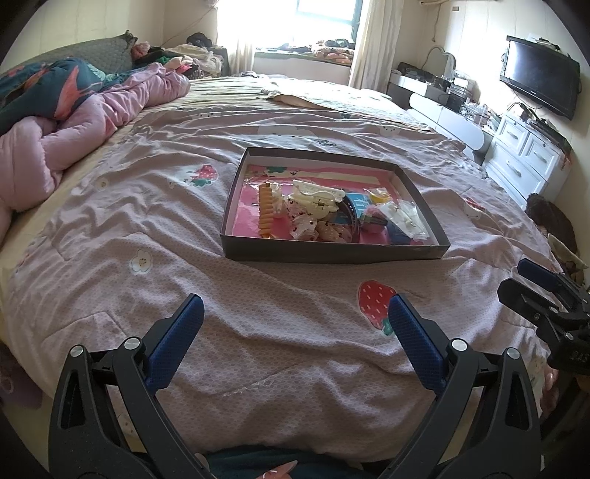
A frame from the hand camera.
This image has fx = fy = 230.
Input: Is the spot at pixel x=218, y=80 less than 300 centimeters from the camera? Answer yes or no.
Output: yes
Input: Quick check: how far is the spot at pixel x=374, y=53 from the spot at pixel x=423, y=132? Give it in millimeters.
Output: 2222
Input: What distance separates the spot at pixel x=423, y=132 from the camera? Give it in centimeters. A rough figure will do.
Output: 71
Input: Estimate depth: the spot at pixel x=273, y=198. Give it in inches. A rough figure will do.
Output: 11
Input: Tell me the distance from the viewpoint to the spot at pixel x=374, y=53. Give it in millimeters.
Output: 1950
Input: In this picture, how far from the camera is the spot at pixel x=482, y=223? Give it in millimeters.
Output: 383
